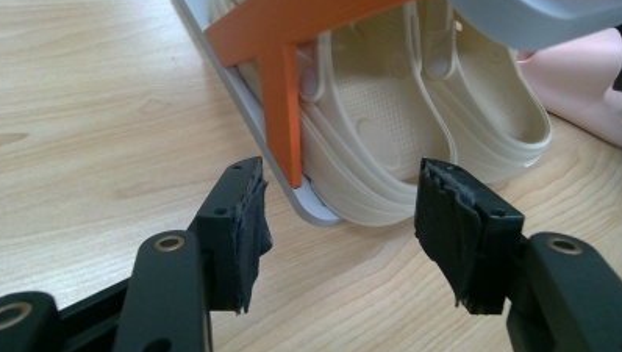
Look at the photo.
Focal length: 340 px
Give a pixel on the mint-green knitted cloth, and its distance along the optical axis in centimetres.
I can't spot any mint-green knitted cloth.
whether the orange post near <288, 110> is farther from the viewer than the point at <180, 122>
No.
